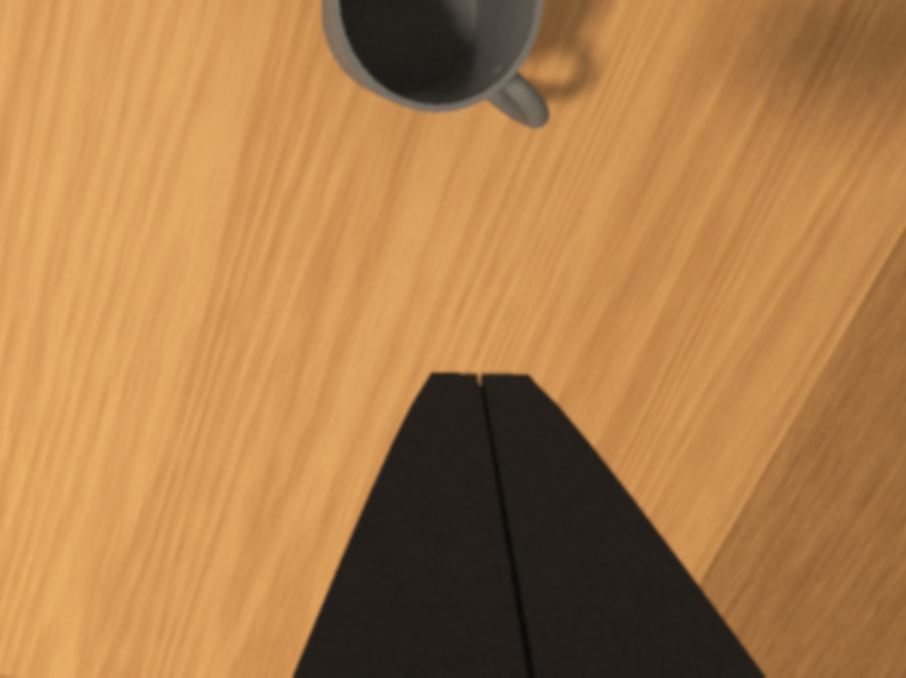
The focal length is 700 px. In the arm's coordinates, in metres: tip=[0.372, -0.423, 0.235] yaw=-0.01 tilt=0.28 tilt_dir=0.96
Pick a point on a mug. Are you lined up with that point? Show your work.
Mug: at (439, 39)
Where the gripper would land: (344, 151)
Offset right in the picture ~ 0.050 m
Offset up in the picture ~ 0.059 m
Picture right, in the arm's axes = (cos(yaw), sin(yaw)) = (cos(-0.01), sin(-0.01)) = (1.000, -0.010)
Picture up, in the arm's axes = (-sin(yaw), cos(yaw)) = (0.010, 1.000)
Move = offset right * picture right + offset up * picture up = 0.050 * (1.000, -0.010) + 0.059 * (0.010, 1.000) = (0.051, 0.058) m
New position = tip + move = (0.372, -0.423) + (0.051, 0.058) = (0.423, -0.365) m
Length of the move = sqrt(0.051**2 + 0.058**2) = 0.077 m
Lined up (within 0.02 m)? 0.077 >= 0.02, so no
